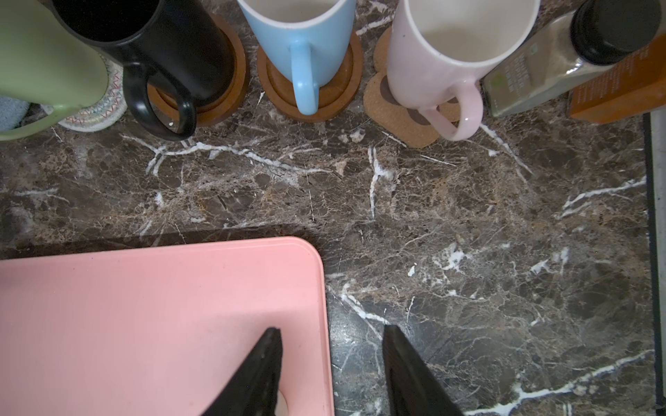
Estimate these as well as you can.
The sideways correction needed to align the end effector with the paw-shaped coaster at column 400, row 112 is 7 cm to the right.
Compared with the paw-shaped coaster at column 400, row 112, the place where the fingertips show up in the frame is lower.
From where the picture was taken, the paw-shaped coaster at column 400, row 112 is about 24 cm away.
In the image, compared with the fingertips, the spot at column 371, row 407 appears lower.
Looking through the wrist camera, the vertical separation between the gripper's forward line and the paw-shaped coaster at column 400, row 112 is 6 cm up.
